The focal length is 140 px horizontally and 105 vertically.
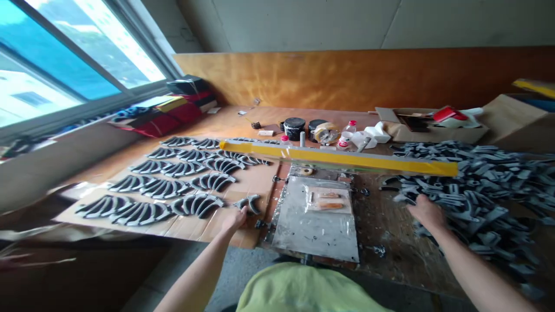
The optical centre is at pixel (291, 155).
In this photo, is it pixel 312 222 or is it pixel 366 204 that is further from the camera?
pixel 366 204

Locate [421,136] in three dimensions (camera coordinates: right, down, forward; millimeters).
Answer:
(644, -124, 670)

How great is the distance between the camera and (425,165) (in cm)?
13.2

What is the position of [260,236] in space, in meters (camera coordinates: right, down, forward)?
(-0.107, 0.371, 0.468)

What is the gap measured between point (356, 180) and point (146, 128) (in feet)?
4.201

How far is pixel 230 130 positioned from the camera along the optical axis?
3.207ft

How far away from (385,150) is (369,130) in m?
0.186

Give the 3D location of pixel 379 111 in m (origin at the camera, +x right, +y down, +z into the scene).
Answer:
(0.486, -0.325, 0.750)

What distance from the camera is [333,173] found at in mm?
609

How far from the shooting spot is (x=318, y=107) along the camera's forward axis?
114.3 cm

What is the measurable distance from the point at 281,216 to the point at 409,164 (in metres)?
0.434

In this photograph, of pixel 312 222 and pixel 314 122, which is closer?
pixel 312 222

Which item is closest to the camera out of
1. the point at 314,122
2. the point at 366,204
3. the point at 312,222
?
the point at 312,222

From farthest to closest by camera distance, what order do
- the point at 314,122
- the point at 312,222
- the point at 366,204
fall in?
1. the point at 314,122
2. the point at 366,204
3. the point at 312,222

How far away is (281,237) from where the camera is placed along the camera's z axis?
404 mm

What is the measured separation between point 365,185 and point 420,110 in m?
0.668

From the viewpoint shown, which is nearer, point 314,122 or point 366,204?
point 366,204

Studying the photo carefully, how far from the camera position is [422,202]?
403mm

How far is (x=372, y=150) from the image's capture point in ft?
2.529

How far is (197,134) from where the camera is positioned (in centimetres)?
92.7

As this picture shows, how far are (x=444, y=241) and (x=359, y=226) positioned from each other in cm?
21.0

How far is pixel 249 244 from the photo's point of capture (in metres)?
0.441

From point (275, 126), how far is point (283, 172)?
0.524m
